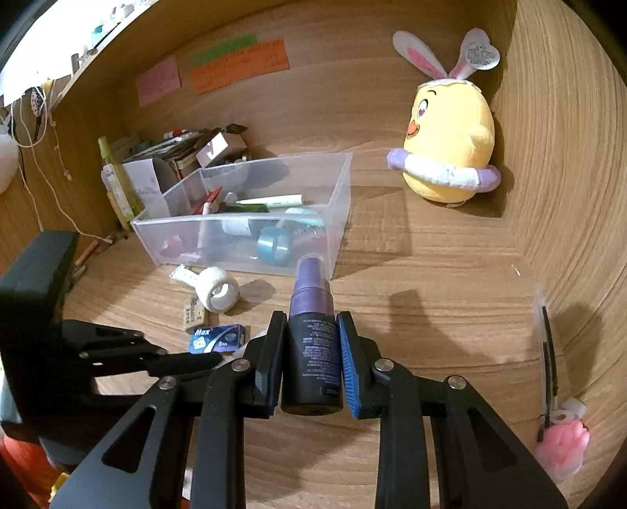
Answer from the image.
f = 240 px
**Question:** Need the closer of the spot at column 303, row 273 and the spot at column 174, row 106 to the camera.
**Answer:** the spot at column 303, row 273

**Question:** From the camera's point of view, is the spot at column 405, row 133 or the spot at column 380, row 238 farther away?
**Answer:** the spot at column 405, row 133

**Question:** Does the spot at column 501, row 380 appear closer to the camera than the spot at column 401, row 387 in this picture? Reply YES or NO.
**Answer:** NO

**Question:** Tell me the distance between the spot at column 501, row 380 and the spot at column 174, row 106.
**Answer:** 67.1 centimeters

**Question:** The spot at column 457, row 250 is less than 10 centimeters from camera, true? Reply YES or NO.
**Answer:** NO

**Question:** Determine the distance from the spot at column 405, row 133 to the spot at column 457, row 250.
**Answer:** 24.5 centimeters

